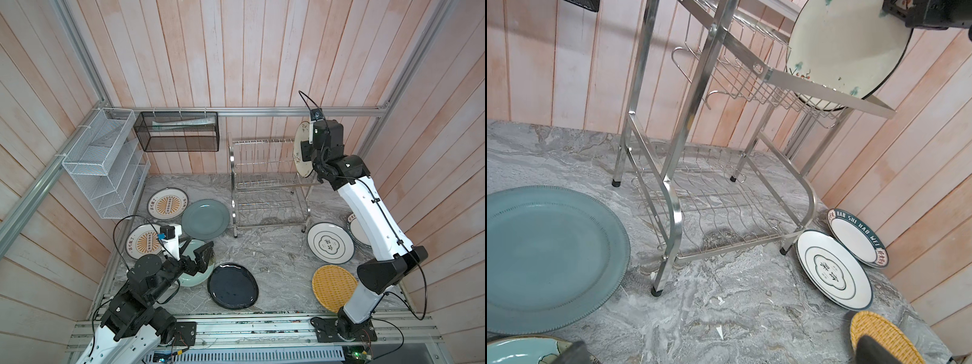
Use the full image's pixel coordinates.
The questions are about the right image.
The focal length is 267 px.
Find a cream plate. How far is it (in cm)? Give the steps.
Pixel: (839, 37)
Edges: (803, 5), (907, 43)
Size in the image = sqrt((907 - 803)^2 + (43 - 5)^2) = 111 px
Real size: about 17.9 cm
Distance = focal length * real size / size in the image = 267 * 17.9 / 111 = 43.1 cm
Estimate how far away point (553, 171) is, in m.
0.483
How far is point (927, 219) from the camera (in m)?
0.706
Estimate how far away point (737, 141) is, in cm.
89.1
